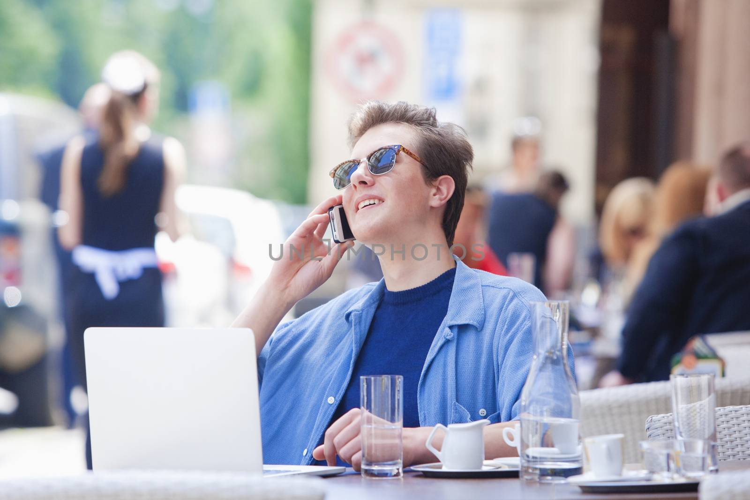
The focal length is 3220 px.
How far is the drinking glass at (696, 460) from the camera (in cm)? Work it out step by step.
Edge pixels: (678, 458), (716, 458)
Actual size ≈ 5.4 cm
Size in pixels = 716 - 678 = 38 px
Distance from the camera = focal length * actual size / size in pixels = 3220 * 5.4 / 38 = 457.6 cm
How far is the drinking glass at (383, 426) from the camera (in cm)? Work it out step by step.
Edge pixels: (381, 374), (381, 477)
Actual size ≈ 14.9 cm
Size in pixels = 477 - 374 = 103 px
Distance from the camera = focal length * actual size / size in pixels = 3220 * 14.9 / 103 = 465.8 cm
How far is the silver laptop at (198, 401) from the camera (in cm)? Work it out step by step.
Edge pixels: (91, 461), (344, 468)
Actual size ≈ 35.9 cm
Size in pixels = sqrt((344 - 91)^2 + (468 - 461)^2) = 253 px
Distance from the camera = focal length * actual size / size in pixels = 3220 * 35.9 / 253 = 456.9 cm
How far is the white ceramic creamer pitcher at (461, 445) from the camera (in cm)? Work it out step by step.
Edge pixels: (425, 445), (484, 445)
Actual size ≈ 8.5 cm
Size in pixels = 484 - 425 = 59 px
Distance from the camera = focal length * actual size / size in pixels = 3220 * 8.5 / 59 = 463.9 cm
